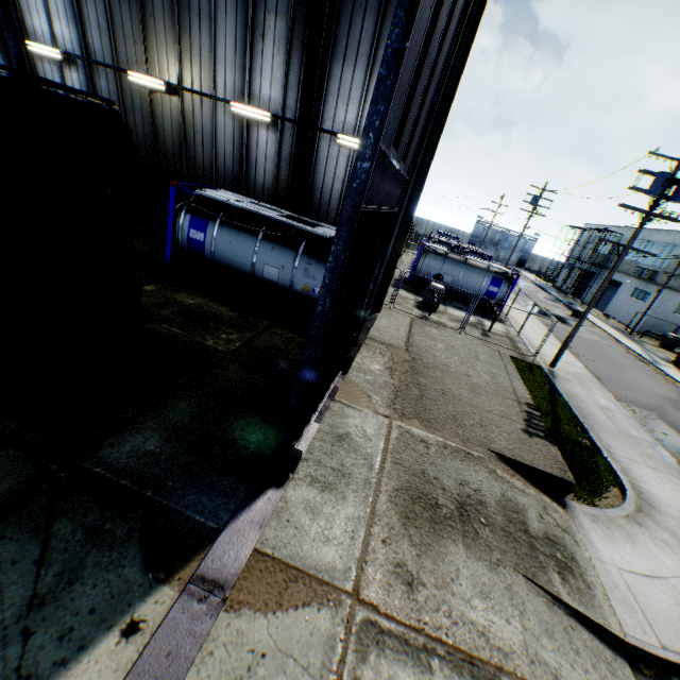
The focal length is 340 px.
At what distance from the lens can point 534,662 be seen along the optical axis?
4309 millimetres

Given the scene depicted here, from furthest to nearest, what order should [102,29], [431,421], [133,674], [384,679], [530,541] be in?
1. [102,29]
2. [431,421]
3. [530,541]
4. [384,679]
5. [133,674]

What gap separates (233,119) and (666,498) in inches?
739

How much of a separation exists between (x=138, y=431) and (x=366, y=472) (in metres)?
4.03

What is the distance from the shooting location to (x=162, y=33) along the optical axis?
486 inches

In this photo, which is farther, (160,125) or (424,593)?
(160,125)

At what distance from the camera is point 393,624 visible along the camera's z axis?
421 cm

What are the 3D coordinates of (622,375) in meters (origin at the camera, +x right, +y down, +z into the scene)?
(16.40, 2.07, 19.77)

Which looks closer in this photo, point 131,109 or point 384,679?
point 384,679

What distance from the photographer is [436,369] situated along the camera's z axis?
11.4 metres

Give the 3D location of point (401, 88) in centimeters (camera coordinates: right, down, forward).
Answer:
(71, -292, 395)

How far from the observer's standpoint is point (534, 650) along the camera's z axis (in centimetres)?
445

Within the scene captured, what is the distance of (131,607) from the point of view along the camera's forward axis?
12.0ft

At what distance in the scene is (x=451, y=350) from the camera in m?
13.5

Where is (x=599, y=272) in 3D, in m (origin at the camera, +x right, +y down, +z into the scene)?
(33.76, -8.77, 44.19)

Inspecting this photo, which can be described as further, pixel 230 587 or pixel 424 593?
pixel 424 593

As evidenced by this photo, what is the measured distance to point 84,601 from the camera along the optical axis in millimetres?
3574

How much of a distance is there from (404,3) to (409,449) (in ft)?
22.7

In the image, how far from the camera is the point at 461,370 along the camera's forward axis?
11.9 metres

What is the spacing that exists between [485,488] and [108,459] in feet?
22.1

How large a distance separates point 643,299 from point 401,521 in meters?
42.3

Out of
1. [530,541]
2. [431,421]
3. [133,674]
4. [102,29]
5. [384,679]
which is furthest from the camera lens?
[102,29]

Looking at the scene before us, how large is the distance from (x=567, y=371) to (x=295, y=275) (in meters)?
14.4
